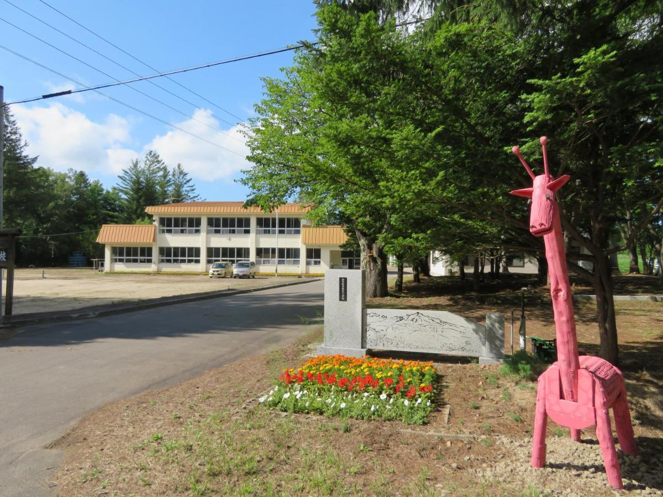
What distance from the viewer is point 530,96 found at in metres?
4.58

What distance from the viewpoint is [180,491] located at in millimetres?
3467

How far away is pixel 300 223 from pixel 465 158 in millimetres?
43412

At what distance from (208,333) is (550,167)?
8.41m

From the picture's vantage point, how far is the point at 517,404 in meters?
5.28

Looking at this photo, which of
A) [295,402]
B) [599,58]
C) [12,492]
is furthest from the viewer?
[295,402]

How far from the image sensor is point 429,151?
5.35 meters

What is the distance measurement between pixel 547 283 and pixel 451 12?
15.8 metres

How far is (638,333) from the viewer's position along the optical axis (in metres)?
9.91

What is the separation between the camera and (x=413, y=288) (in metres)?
24.8

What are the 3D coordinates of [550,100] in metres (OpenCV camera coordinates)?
(2.18, -1.48, 4.53)

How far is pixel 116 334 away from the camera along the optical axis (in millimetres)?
10969

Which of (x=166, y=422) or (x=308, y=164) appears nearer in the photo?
(x=166, y=422)

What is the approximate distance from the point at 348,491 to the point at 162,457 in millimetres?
1712

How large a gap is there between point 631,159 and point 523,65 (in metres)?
2.12

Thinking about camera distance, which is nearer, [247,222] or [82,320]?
[82,320]

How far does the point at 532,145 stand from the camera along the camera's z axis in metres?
4.74

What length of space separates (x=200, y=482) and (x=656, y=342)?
883 centimetres

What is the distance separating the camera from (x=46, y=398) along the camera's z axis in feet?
19.6

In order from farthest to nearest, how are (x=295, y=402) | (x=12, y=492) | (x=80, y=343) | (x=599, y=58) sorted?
(x=80, y=343) → (x=295, y=402) → (x=599, y=58) → (x=12, y=492)

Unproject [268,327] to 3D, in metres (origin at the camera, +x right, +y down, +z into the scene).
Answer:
(-1.72, 2.15, 12.41)

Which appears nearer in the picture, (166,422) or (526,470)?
(526,470)

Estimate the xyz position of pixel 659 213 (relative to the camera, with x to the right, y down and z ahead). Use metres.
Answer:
(4.61, -0.48, 6.39)
